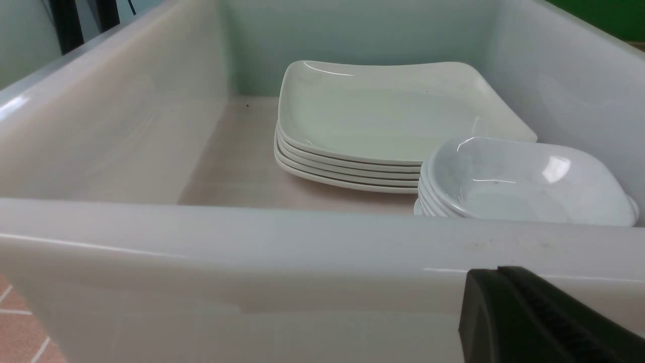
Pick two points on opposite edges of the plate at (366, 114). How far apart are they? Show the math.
Real size ≈ 23.6 cm
Edges: (278, 112), (516, 115)
Apparent size = √((516 - 278)² + (115 - 112)²) = 238 px
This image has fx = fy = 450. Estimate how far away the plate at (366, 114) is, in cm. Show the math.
Distance = focal length × real size / apparent size = 450 × 23.6 / 238 = 44.6 cm
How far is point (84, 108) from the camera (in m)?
0.26
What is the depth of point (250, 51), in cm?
55.9
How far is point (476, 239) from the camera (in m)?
0.14
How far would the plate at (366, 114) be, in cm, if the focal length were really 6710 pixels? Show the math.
Distance = focal length × real size / apparent size = 6710 × 23.6 / 238 = 665.4 cm
